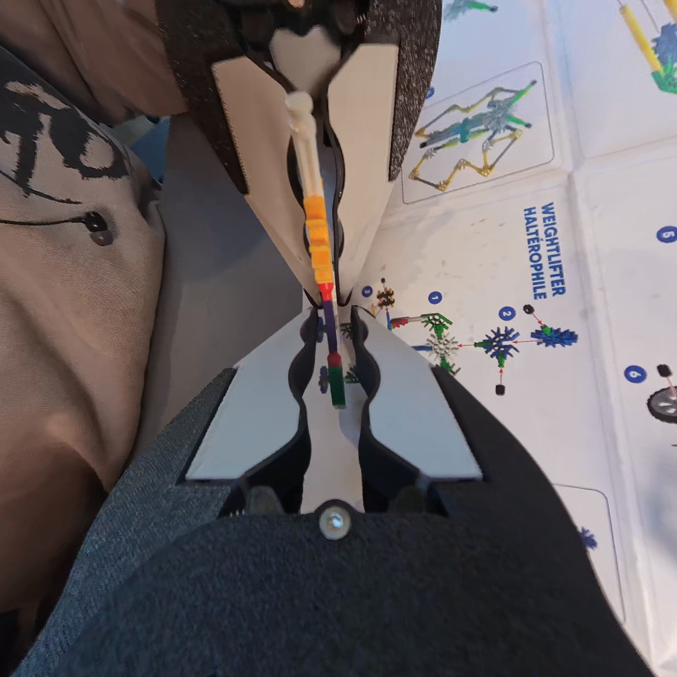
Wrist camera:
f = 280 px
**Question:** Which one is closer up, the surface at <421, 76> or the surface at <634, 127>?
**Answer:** the surface at <421, 76>

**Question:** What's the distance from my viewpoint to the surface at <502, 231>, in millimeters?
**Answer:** 138 millimetres

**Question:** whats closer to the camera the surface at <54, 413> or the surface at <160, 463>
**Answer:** the surface at <160, 463>

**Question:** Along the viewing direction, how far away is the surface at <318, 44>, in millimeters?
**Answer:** 105 millimetres

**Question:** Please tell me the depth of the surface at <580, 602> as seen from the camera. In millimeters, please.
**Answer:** 45 millimetres

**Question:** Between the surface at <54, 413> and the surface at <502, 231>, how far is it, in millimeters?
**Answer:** 285 millimetres

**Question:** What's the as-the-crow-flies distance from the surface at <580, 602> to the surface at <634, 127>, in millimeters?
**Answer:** 174 millimetres

